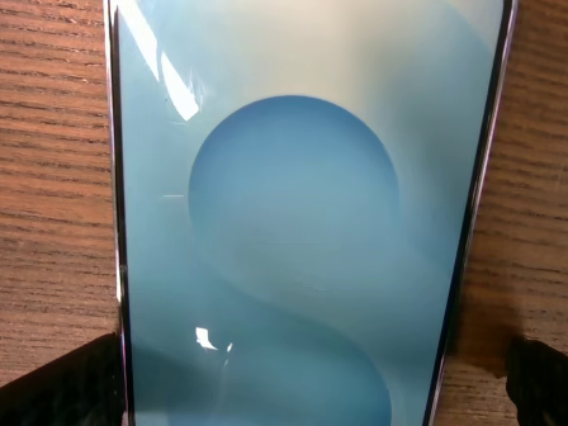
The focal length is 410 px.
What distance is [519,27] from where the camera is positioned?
75mm

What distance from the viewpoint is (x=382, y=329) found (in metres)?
0.09

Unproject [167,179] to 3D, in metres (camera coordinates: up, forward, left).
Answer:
(0.007, 0.087, 0.023)

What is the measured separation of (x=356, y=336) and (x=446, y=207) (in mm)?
35

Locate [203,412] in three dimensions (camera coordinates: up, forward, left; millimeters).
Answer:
(-48, 100, 19)

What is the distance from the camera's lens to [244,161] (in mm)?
84

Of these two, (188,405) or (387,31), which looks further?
(188,405)

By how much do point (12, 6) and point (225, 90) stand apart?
0.04 metres

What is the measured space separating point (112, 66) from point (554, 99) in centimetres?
8.9

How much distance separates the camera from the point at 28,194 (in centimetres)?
9.4

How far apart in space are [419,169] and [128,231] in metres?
0.06

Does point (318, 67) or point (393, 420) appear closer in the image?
point (318, 67)

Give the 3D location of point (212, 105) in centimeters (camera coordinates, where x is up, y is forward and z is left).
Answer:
(2.1, 8.2, 1.4)

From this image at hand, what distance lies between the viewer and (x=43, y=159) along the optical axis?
91mm

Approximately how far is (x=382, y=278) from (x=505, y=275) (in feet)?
0.09

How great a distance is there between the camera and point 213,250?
0.09 m

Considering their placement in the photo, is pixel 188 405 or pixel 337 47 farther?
pixel 188 405

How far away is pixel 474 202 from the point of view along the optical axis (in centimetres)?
8.4

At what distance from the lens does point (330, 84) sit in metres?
0.08

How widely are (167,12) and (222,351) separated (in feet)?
0.23

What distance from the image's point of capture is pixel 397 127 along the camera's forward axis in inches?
3.16
